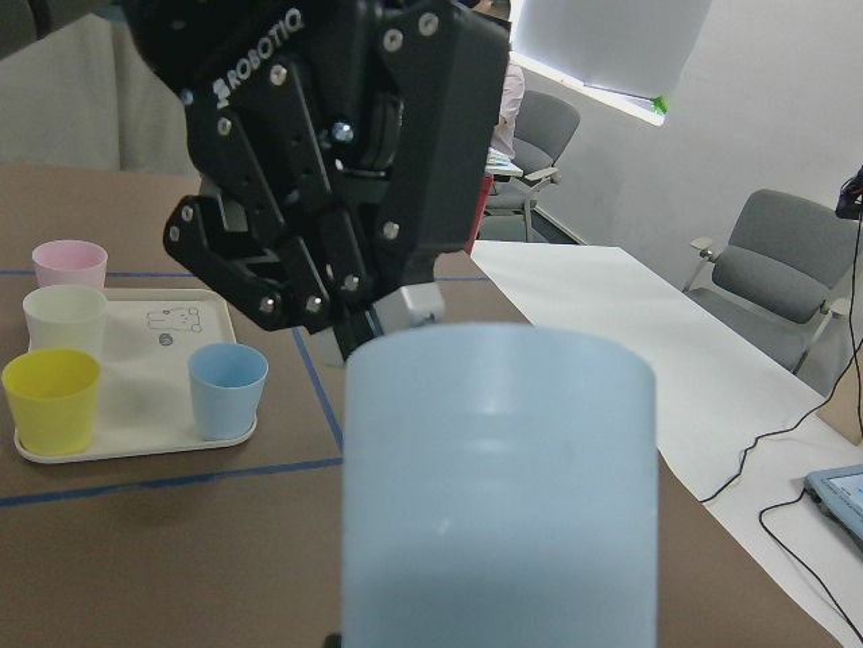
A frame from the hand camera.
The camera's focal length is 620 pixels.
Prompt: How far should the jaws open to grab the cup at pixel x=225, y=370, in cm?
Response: 6.7 cm

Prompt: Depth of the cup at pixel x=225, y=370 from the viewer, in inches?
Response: 25.9 in

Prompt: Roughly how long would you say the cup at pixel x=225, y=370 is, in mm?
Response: 98 mm

